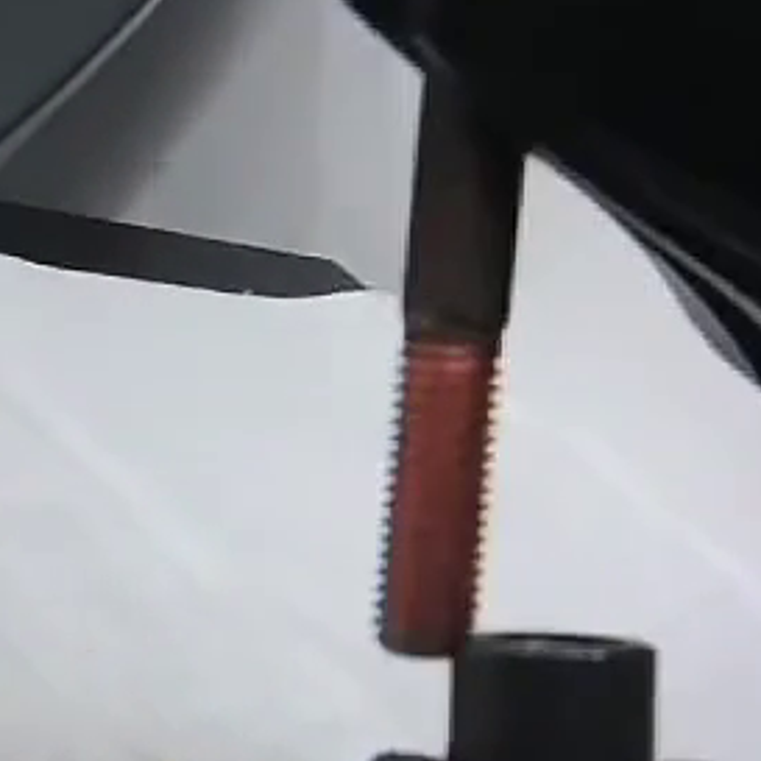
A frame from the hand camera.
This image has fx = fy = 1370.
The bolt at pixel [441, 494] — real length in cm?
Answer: The maximum extent of the bolt at pixel [441, 494] is roughly 4.2 cm.
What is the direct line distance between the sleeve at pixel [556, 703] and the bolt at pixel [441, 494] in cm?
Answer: The sleeve at pixel [556, 703] and the bolt at pixel [441, 494] are 1.9 cm apart.
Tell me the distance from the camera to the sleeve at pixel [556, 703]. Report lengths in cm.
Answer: From the lens, the sleeve at pixel [556, 703] is about 10.8 cm away.
